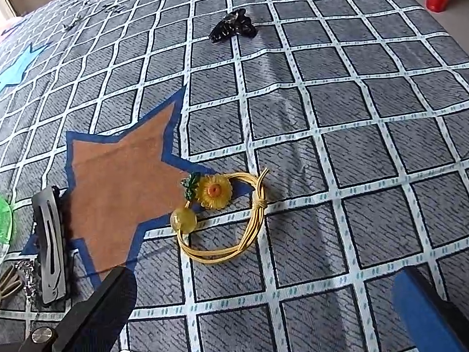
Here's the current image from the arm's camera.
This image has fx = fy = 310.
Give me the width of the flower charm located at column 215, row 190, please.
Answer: 18 mm
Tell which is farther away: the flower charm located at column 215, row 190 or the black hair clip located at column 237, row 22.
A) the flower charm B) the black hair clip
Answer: B) the black hair clip
